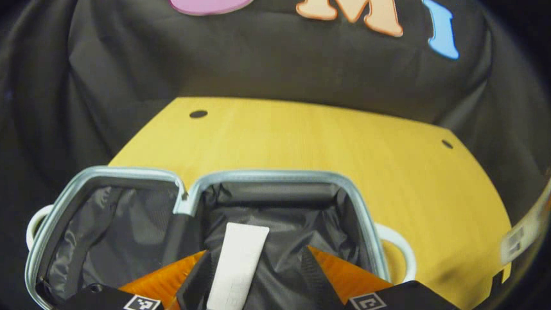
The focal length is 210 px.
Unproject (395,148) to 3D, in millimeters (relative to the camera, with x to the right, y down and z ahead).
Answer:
(323, -26, 486)

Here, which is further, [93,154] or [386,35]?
[93,154]

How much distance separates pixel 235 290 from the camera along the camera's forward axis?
6.79 inches

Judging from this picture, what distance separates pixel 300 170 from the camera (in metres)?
0.271

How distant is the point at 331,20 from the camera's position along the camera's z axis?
43.8cm

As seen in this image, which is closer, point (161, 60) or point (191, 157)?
point (191, 157)

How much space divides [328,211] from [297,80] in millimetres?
466

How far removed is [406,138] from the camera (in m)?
0.539

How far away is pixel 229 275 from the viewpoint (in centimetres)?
18.7

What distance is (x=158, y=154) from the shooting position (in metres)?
0.395

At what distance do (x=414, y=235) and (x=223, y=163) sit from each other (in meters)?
0.391

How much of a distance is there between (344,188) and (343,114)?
41.7 centimetres

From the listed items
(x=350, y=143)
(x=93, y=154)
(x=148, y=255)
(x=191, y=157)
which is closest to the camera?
(x=148, y=255)

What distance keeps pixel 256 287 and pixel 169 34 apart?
709 millimetres

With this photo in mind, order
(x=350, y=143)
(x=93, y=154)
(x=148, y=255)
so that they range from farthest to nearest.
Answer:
1. (x=93, y=154)
2. (x=350, y=143)
3. (x=148, y=255)

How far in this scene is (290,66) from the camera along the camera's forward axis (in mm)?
554

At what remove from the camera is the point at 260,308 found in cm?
16.4

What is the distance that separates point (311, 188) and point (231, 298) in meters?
0.185

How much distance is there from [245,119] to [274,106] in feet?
0.412

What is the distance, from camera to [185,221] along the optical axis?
0.198 metres

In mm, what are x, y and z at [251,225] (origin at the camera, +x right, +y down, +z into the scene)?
(-31, 107, 259)

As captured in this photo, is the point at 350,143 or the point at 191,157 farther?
the point at 350,143

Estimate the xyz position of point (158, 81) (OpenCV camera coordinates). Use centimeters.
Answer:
(-38.6, -29.5, 57.6)
